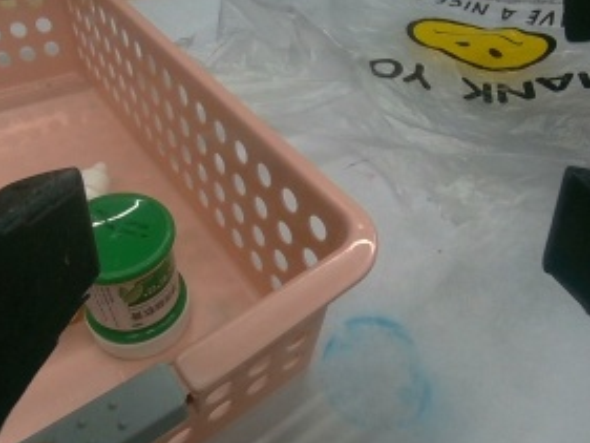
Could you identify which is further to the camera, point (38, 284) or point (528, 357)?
point (528, 357)

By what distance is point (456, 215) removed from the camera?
0.826ft

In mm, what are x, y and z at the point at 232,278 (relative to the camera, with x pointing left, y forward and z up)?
(29, 212, -26)

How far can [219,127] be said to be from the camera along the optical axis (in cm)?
17.7

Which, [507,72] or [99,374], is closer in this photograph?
[99,374]

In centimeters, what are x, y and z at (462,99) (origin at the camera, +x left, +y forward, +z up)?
(-12.2, 32.8, 8.9)

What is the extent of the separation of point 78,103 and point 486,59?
0.314 meters

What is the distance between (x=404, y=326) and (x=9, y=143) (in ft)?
0.786

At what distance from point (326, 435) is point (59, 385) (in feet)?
0.335

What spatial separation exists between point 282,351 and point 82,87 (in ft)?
0.803

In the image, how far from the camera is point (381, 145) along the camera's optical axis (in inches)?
11.31

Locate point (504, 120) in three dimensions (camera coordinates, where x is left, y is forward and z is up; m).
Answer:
(-0.147, 0.316, 0.071)

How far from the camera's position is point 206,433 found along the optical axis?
0.160 m

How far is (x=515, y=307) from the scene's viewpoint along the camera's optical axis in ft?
0.702

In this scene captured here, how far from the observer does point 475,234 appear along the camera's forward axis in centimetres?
24.3

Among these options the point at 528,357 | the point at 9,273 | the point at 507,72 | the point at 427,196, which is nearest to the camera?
the point at 9,273

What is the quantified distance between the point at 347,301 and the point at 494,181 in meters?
0.130

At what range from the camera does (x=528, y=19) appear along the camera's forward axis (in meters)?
0.433

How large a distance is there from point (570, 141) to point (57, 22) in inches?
13.64

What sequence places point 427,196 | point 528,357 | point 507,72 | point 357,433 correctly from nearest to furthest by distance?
point 357,433
point 528,357
point 427,196
point 507,72

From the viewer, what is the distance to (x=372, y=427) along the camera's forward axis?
6.82 inches

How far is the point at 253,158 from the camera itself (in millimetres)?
162

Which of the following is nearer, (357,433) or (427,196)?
(357,433)
